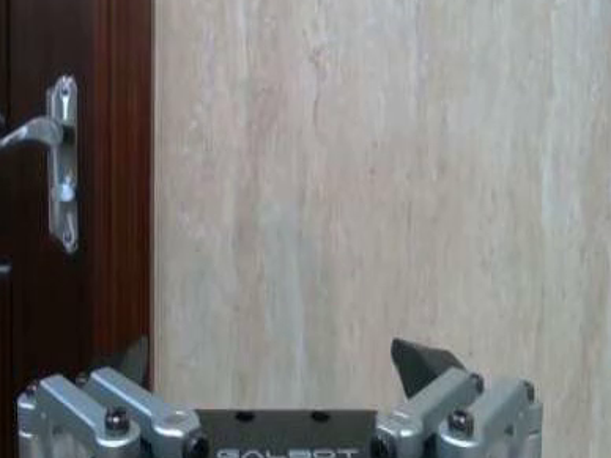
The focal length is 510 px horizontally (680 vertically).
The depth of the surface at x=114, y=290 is 45cm.
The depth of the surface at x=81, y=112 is 54cm.
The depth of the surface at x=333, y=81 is 47cm.
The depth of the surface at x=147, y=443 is 13cm.
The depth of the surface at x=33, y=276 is 55cm.
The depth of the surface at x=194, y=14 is 45cm.
